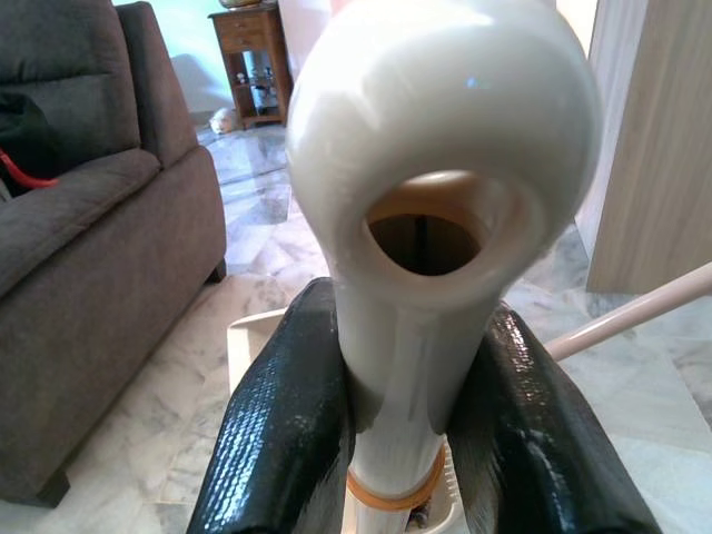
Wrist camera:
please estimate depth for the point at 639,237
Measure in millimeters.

1117 mm or so.

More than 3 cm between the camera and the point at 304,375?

yes

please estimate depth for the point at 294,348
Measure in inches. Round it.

Roughly 3 in.

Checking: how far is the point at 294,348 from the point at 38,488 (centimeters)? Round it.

That's roughly 110 cm.

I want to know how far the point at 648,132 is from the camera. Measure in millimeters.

Looks like 973 mm.

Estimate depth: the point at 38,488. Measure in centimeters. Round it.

Its depth is about 88 cm.

